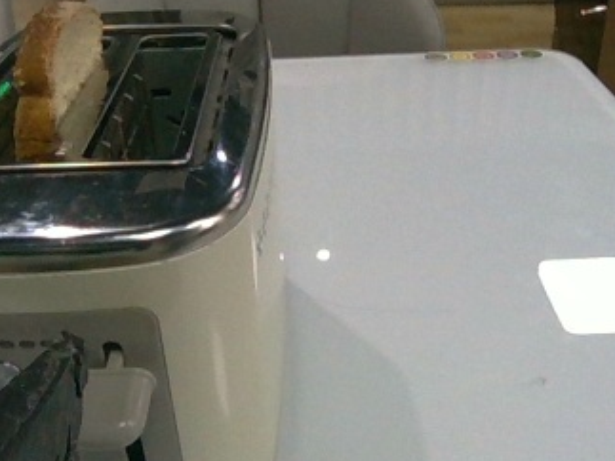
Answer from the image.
The distance from the camera to the toaster comes out to 25.2 centimeters.
The off-center distance of the bread at [61, 69] from the gripper centerline is 11.3 centimeters to the left.
The forward offset of the bread at [61, 69] from the gripper's fingertips along the tool axis is 22.8 centimeters.
The sideways correction needed to align the end effector with the toaster is 6.4 centimeters to the left.
